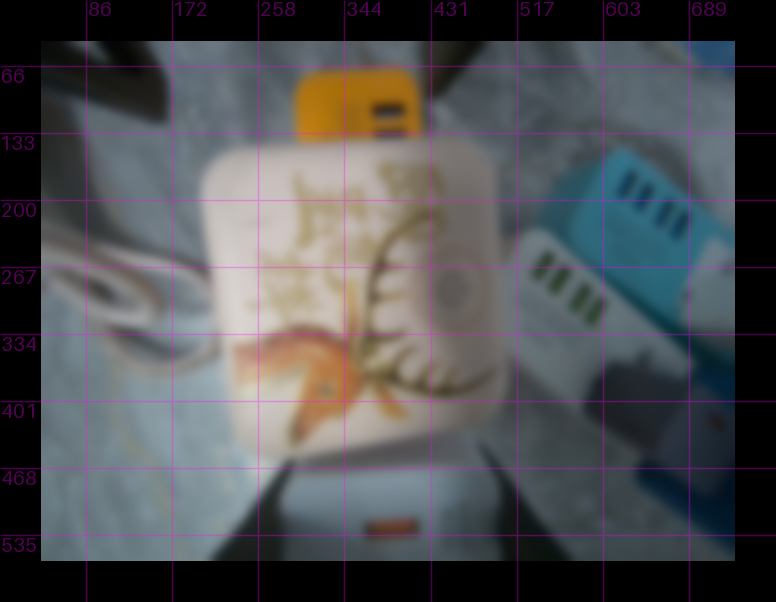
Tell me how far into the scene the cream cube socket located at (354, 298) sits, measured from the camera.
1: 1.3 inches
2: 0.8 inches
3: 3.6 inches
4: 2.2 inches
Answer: 4
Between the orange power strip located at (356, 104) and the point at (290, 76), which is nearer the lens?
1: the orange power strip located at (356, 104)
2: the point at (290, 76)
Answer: 1
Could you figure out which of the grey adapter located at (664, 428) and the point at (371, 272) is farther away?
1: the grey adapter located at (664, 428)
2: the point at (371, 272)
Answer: 1
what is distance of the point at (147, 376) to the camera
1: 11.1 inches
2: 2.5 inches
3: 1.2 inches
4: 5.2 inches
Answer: 4
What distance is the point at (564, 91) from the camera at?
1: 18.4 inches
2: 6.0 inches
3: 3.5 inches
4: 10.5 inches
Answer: 2
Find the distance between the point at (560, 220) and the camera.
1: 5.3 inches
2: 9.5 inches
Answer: 1
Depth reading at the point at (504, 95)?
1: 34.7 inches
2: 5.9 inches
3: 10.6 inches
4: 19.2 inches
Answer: 2
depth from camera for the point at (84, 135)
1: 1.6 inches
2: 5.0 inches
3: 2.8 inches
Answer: 2
